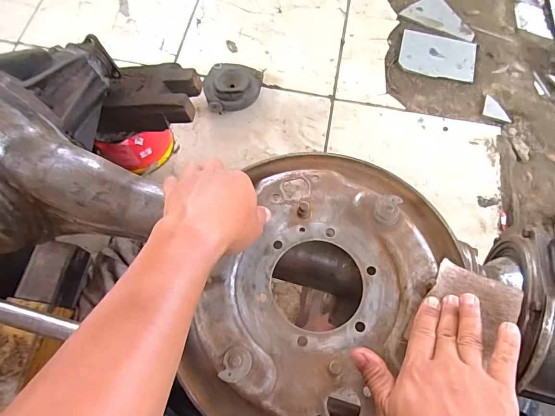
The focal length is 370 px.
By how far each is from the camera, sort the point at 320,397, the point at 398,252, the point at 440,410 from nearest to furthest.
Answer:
the point at 440,410 < the point at 320,397 < the point at 398,252

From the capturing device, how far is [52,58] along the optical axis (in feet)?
1.793

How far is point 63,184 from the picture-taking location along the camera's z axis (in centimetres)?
42.4

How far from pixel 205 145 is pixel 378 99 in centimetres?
43.1

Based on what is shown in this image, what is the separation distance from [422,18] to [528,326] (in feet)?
2.924

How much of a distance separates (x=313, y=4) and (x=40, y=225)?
2.885 feet

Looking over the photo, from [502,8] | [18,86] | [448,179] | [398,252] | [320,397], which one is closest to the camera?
[320,397]

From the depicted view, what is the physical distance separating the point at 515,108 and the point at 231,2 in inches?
30.53

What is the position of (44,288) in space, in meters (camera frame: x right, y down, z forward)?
(-0.357, 0.124, 0.574)

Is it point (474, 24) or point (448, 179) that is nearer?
point (448, 179)

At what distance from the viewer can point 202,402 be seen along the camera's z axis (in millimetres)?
342

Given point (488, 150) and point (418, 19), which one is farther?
point (418, 19)

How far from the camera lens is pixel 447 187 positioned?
0.825m

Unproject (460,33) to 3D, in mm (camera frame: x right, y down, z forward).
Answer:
(476, -456, 976)

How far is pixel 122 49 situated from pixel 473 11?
93.3 centimetres

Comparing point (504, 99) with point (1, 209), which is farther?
point (504, 99)

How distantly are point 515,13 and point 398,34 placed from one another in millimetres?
351

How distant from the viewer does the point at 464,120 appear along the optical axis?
2.916ft

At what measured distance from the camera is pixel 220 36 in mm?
961

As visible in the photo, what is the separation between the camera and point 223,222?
0.281 metres

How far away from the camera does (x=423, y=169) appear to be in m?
0.837

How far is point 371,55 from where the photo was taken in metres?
0.952

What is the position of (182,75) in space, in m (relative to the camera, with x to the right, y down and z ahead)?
(-0.163, -0.229, 0.643)
